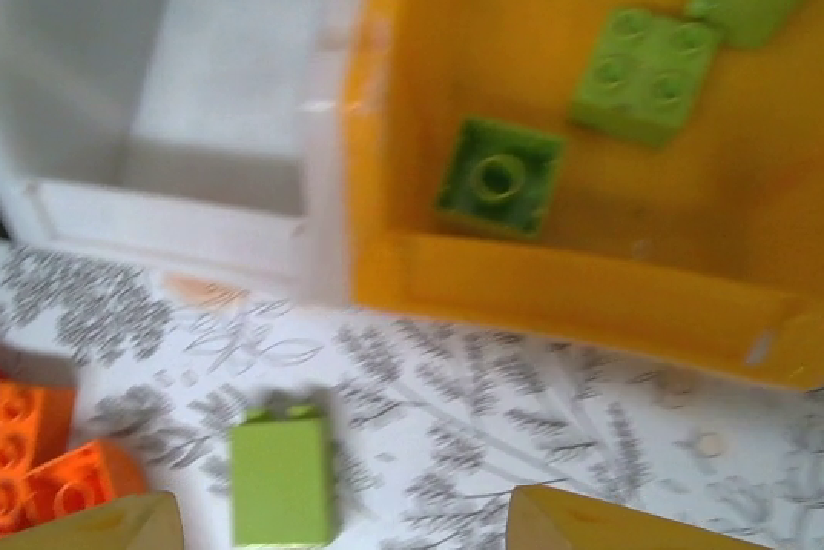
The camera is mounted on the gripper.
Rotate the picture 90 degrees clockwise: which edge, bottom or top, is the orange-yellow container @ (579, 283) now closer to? bottom
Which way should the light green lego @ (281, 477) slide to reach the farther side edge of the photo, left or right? right
